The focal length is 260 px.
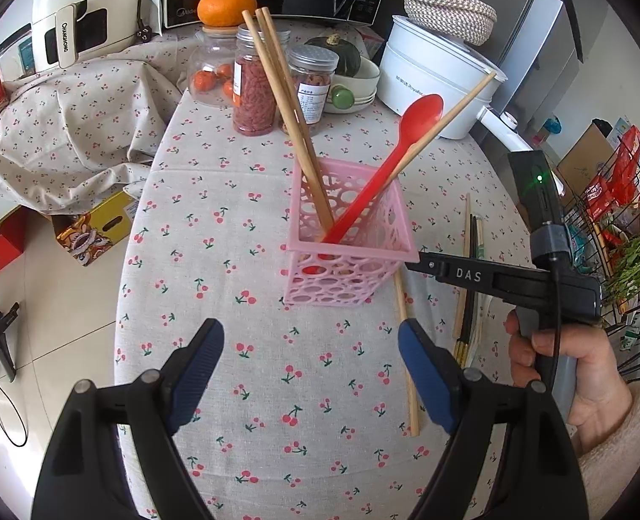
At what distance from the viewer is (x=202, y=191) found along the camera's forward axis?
9.82 inches

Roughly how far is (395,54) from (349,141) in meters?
0.20

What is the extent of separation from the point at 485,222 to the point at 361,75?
0.31 meters

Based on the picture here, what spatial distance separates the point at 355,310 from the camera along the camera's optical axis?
230 mm

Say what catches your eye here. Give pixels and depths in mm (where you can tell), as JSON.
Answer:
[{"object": "white cooker", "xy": [436, 80], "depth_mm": 304}, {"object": "squash", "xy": [344, 57]}, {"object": "pink openwork basket", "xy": [334, 284], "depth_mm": 186}, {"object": "red spoon", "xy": [406, 131], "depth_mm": 156}]

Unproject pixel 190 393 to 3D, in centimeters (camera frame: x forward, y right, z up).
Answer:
(7.3, -4.4, -4.7)

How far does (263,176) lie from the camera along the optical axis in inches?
10.85

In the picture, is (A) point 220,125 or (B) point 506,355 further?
(A) point 220,125

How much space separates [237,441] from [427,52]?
518mm

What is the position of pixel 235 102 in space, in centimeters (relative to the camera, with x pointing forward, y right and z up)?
(26.3, -10.1, 19.1)

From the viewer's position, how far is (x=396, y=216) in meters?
0.17

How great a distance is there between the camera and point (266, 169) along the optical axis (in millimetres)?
281

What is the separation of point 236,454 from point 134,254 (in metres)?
0.20

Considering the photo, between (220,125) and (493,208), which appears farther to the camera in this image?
(493,208)

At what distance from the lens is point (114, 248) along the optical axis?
49.0 cm

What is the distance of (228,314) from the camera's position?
0.20 metres

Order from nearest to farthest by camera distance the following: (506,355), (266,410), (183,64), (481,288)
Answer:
(481,288) → (266,410) → (506,355) → (183,64)

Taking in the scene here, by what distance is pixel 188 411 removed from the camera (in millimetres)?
68
